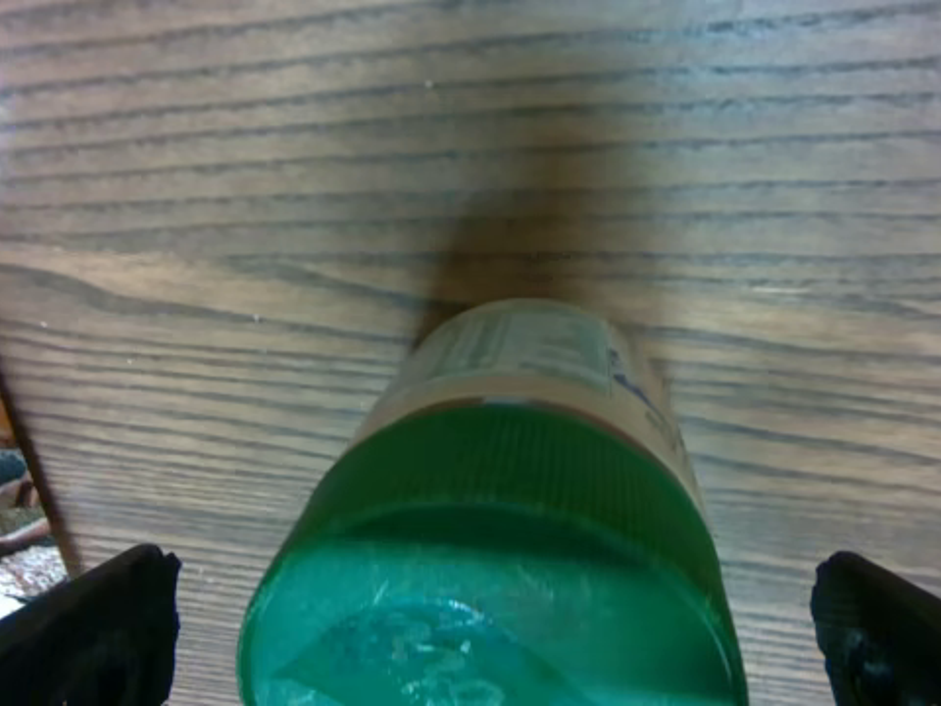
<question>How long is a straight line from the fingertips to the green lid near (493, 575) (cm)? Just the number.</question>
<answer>2.7</answer>
